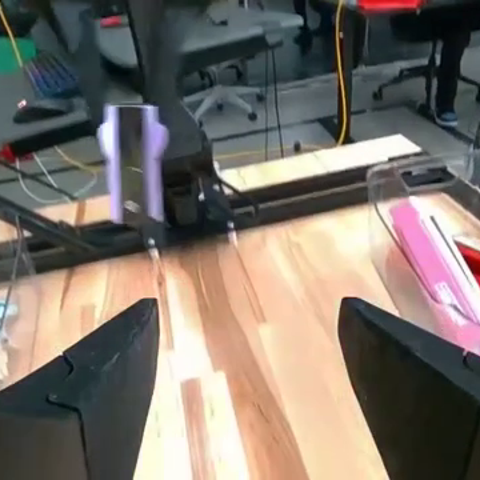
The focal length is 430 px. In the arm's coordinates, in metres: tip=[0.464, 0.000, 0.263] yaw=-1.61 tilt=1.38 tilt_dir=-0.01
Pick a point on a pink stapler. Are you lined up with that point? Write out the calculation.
Pink stapler: at (440, 272)
Where the gripper would land if lowered straight down: below the picture
Error right in the picture ≈ 0.155 m
Error up in the picture ≈ 0.210 m
Picture right, in the arm's axes = (cos(yaw), sin(yaw)) = (cos(-1.61), sin(-1.61)) = (-0.039, -0.999)
Picture up, in the arm's axes = (-sin(yaw), cos(yaw)) = (0.999, -0.039)
Move = error right * picture right + error up * picture up = 0.155 * (-0.039, -0.999) + 0.210 * (0.999, -0.039) = (0.204, -0.163) m
New position = tip + move = (0.464, 0.000) + (0.204, -0.163) = (0.668, -0.163) m
Distance to move = sqrt(0.204^2 + (-0.163)^2) = 0.261 m
Lined up (within 0.02 m)? 0.261 >= 0.02, so no
